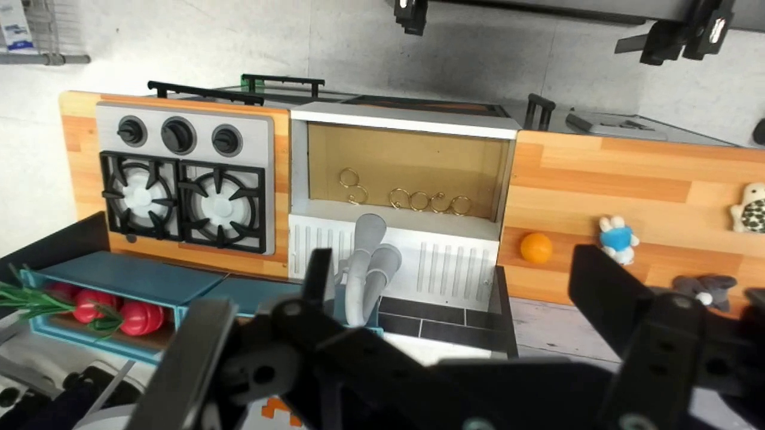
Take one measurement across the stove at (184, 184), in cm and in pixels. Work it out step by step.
True span: about 21.7 cm
Edges: (180, 241), (190, 110)
Span in pixels = sqrt((190 - 180)^2 + (241 - 110)^2) = 131 px
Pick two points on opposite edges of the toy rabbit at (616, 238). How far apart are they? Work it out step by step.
True span: about 6.6 cm
Edges: (600, 218), (633, 259)
Span in pixels = sqrt((633 - 600)^2 + (259 - 218)^2) = 53 px
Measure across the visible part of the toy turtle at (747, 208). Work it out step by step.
True span: about 5.5 cm
Edges: (747, 186), (747, 231)
Span in pixels = 231 - 186 = 45 px
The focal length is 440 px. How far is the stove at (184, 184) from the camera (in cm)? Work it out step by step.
Depth = focal length * true span / span in pixels = 440 * 21.7 / 131 = 72.9 cm
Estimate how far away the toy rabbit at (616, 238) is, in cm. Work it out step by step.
Depth = focal length * true span / span in pixels = 440 * 6.6 / 53 = 54.8 cm
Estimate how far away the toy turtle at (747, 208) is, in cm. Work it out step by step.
Depth = focal length * true span / span in pixels = 440 * 5.5 / 45 = 53.8 cm
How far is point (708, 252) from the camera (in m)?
0.56
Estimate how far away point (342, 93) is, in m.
1.11
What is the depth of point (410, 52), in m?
1.07
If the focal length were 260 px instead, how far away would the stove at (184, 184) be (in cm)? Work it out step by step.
Depth = focal length * true span / span in pixels = 260 * 21.7 / 131 = 43.1 cm
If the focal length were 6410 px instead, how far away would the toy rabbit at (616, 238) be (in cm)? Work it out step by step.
Depth = focal length * true span / span in pixels = 6410 * 6.6 / 53 = 798.2 cm
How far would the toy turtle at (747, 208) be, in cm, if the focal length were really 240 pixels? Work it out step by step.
Depth = focal length * true span / span in pixels = 240 * 5.5 / 45 = 29.3 cm
